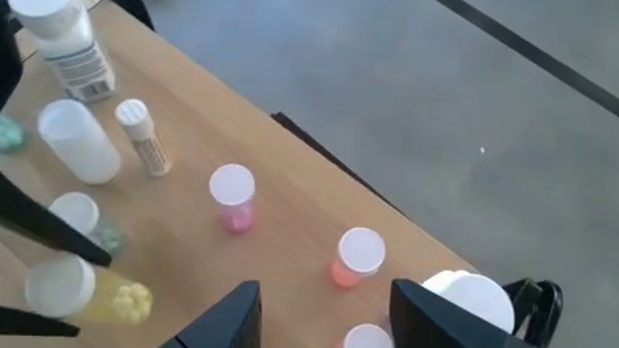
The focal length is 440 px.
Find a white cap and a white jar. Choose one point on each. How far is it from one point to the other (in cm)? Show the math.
White cap: at (59, 283), depth ≈ 20.5 cm
White jar: at (47, 7), depth ≈ 26.7 cm
Offset across the image ≈ 16.5 cm
Depth offset = 26.7 - 20.5 = 6.2 cm
Straight-line distance = √(offset across the image² + depth offset²) = √(16.5² + 6.2²) = 17.6 cm
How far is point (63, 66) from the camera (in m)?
0.30
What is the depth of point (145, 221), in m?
0.31
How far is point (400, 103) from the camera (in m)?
1.51
